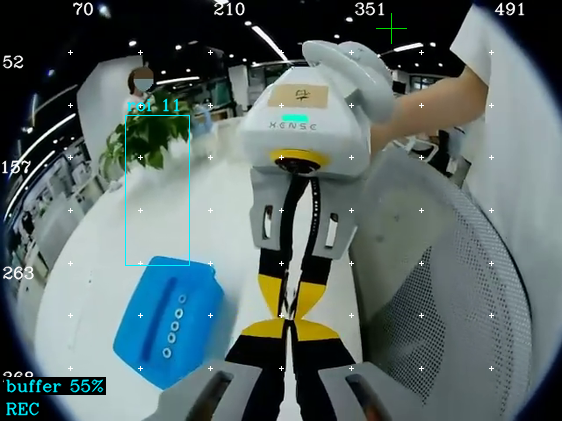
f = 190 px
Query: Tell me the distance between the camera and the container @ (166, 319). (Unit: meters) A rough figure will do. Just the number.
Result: 0.20
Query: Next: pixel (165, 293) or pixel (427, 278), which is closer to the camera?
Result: pixel (427, 278)
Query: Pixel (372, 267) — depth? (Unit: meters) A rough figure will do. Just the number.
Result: 0.24
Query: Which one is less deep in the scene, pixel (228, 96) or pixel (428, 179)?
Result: pixel (428, 179)
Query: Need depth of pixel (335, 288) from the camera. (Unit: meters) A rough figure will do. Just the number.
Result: 0.24
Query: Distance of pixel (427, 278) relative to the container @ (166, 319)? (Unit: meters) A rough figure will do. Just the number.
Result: 0.34
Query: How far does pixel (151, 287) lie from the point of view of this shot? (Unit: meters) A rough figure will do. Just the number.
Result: 0.21
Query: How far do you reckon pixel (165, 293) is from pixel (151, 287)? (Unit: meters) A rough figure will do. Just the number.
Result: 0.03
